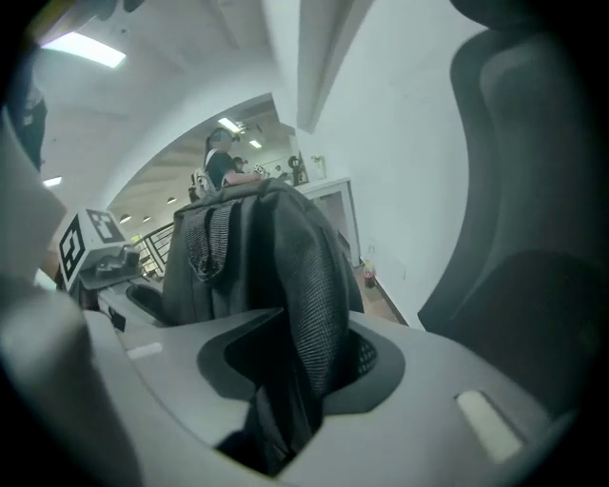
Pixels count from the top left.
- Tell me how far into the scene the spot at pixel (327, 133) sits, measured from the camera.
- 100.7 centimetres.
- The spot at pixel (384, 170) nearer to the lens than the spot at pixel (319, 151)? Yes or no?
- Yes.
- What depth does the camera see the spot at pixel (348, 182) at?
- 92.4 centimetres.
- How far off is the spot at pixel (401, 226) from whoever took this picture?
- 52.2 centimetres.
